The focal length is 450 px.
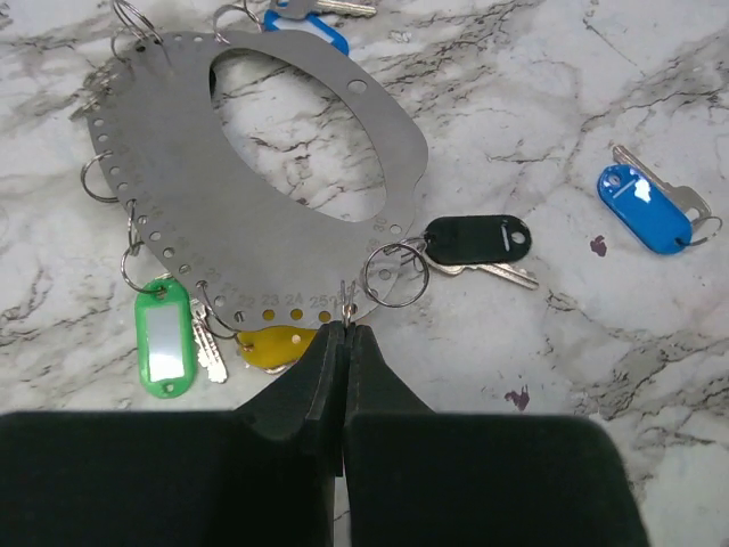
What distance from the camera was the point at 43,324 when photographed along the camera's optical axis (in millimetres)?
185

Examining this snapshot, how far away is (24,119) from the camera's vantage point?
8.18 inches

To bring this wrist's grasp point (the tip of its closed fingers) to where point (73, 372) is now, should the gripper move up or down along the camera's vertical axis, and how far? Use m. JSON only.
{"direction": "down", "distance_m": 0.019}

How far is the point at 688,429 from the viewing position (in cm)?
18.3

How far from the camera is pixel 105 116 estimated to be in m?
0.19

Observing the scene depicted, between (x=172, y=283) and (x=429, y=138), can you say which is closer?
(x=172, y=283)

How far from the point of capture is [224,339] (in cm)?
18.6

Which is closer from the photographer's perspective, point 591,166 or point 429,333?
point 429,333

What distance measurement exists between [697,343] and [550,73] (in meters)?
0.14

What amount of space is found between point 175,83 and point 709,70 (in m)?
0.27

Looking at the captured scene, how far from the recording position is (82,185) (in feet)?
0.66

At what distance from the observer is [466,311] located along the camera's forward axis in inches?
7.57

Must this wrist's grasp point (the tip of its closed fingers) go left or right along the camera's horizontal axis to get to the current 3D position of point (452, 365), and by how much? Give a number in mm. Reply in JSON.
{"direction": "right", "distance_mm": 42}

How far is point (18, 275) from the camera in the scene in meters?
0.19

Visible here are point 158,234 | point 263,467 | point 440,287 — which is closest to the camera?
point 263,467

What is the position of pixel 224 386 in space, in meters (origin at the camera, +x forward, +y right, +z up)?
(0.181, -0.058, -0.044)

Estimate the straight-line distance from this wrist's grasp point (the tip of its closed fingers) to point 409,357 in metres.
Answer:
0.05

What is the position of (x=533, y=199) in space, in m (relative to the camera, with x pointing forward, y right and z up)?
(0.206, 0.076, 0.037)

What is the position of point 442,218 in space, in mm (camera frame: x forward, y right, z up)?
(198, 33, 27)

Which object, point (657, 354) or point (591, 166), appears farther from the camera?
point (591, 166)

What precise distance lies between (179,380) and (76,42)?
0.18 meters

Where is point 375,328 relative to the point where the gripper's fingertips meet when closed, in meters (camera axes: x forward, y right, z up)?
(0.040, 0.010, -0.002)

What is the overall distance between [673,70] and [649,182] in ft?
0.23

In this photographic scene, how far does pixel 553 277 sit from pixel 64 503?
19.7 cm

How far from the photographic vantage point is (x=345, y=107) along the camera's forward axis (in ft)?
0.70

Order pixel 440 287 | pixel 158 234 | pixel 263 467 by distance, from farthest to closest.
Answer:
pixel 440 287
pixel 158 234
pixel 263 467

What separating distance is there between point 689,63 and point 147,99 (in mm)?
268
